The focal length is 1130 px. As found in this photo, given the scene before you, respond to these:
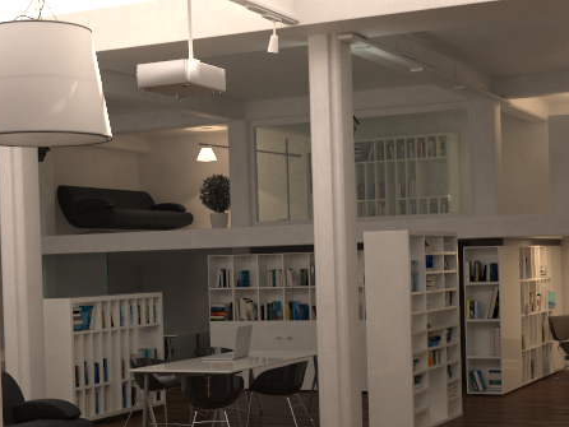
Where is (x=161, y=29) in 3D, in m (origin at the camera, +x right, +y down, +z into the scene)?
(-1.45, -2.17, 13.68)

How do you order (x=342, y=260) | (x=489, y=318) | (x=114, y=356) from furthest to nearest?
(x=489, y=318)
(x=114, y=356)
(x=342, y=260)

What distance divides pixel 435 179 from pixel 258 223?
3.56 metres

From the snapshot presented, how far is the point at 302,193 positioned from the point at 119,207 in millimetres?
5843

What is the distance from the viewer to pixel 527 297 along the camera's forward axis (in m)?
20.0

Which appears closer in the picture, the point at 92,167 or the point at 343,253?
the point at 343,253

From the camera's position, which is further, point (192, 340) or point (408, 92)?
point (192, 340)

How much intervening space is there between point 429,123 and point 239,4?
8.44 meters

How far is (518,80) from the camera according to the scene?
18.9 metres

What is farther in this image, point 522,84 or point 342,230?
point 522,84

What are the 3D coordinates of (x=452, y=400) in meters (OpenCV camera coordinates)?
(2.47, 2.76, 16.46)

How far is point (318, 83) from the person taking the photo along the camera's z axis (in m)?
13.5

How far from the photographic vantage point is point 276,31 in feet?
43.4

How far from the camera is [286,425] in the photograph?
16045mm

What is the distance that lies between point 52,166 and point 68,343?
324 inches

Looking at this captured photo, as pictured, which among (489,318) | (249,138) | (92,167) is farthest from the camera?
(92,167)

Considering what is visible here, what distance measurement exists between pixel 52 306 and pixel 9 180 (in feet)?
6.46

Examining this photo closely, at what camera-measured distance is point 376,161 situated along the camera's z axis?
20239 millimetres

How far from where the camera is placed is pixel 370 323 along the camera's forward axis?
14.9 metres

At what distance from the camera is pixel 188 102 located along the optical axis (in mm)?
19483

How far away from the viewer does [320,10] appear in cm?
1273

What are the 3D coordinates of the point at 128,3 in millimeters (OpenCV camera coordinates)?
(-1885, -2540, 13999)

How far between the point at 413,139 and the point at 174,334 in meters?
6.50
